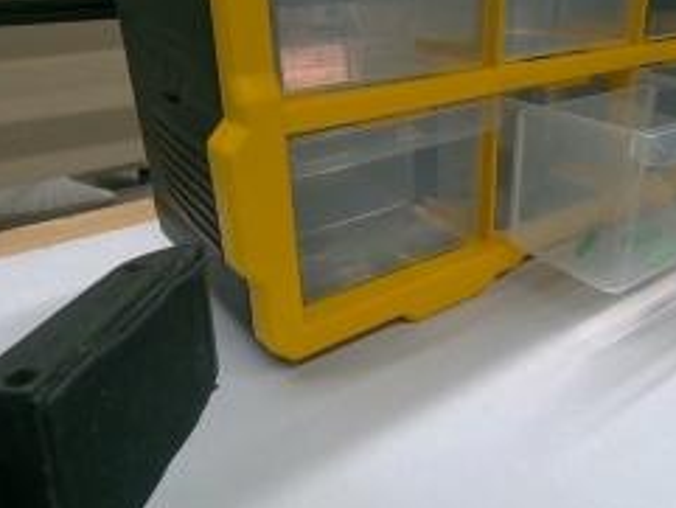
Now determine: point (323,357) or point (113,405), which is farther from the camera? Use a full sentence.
Of the pair point (323,357) and point (113,405), the one farther out is point (323,357).
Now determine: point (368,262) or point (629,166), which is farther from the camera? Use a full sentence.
Of the pair point (368,262) and point (629,166), the one farther out is point (368,262).
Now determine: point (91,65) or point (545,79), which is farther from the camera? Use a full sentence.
Of the pair point (91,65) and point (545,79), the one farther out is point (91,65).
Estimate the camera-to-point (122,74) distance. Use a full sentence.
The camera sees point (122,74) at a depth of 1336 millimetres.
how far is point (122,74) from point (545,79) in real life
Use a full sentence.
The straight-line distance between point (545,79) and point (122,74) is 1204 millimetres.
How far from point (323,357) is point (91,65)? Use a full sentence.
Between point (91,65) and point (323,357), the distance is 1202 millimetres.
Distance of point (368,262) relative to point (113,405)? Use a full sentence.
The direct distance between point (113,405) and point (368,262) works out to 228 millimetres.
